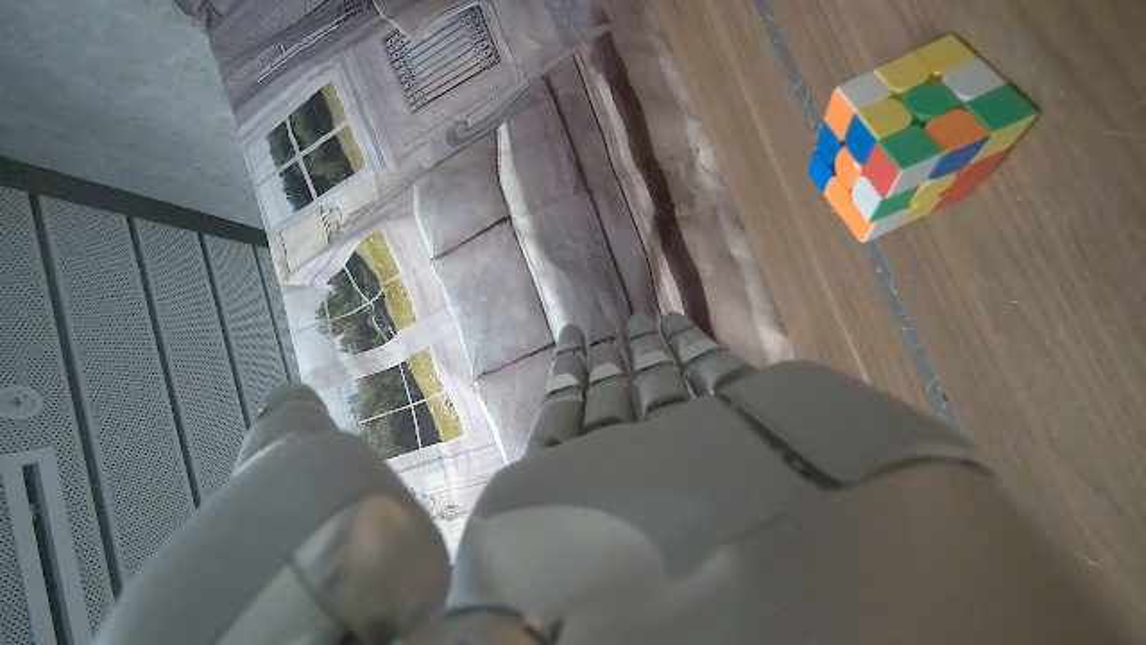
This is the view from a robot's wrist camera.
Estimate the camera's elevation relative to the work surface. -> It's 17.9 centimetres up.
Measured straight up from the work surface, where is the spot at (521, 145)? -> Its height is 25.5 centimetres.
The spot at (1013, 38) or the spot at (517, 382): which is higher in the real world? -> It's the spot at (517, 382).
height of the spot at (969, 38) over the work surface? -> It's 0.0 centimetres up.
